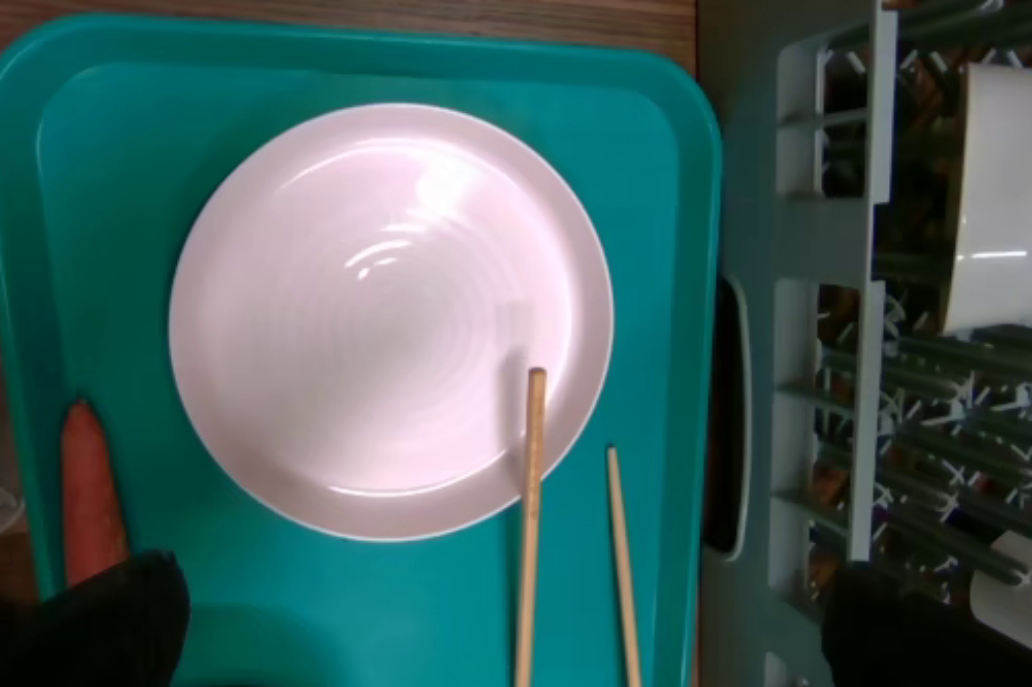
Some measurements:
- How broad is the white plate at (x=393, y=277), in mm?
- about 187 mm
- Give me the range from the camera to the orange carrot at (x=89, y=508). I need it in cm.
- about 26.3 cm
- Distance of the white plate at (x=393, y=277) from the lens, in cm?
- about 29.5 cm
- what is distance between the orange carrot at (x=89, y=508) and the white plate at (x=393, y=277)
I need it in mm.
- about 152 mm
